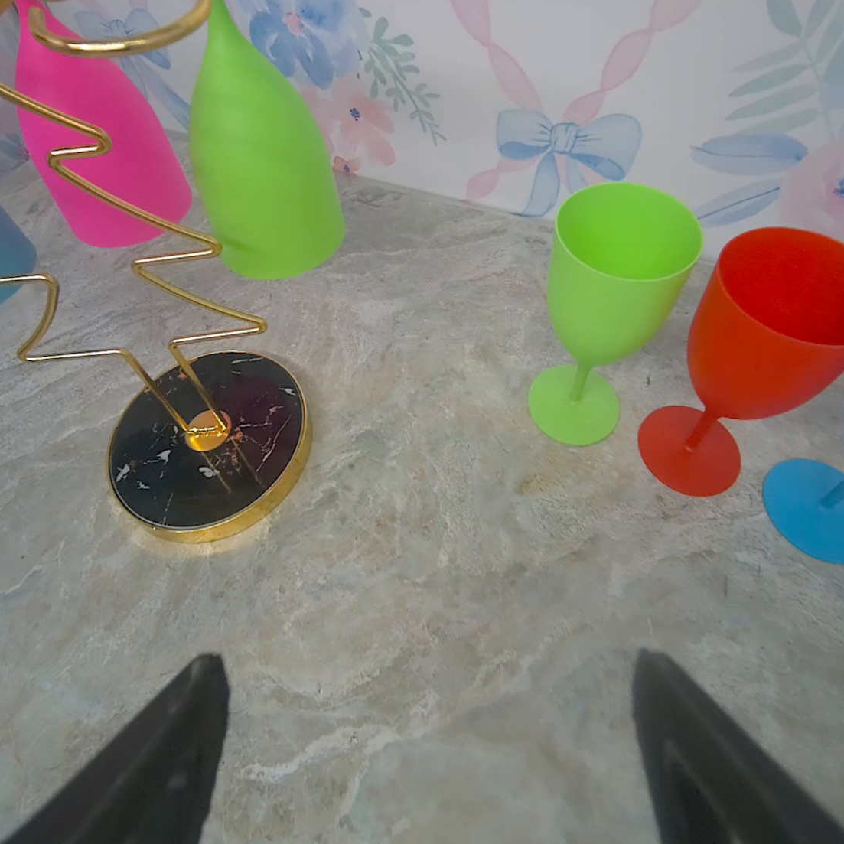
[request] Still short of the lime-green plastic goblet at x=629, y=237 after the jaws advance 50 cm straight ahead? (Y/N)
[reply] N.
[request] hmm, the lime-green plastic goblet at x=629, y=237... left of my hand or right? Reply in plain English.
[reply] In this image, the lime-green plastic goblet at x=629, y=237 sits on the gripper's right.
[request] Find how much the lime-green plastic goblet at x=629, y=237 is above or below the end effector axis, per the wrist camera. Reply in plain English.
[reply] On the wrist cam picture, the lime-green plastic goblet at x=629, y=237 is away from where the fingers aim, vertically, by 2 cm up.
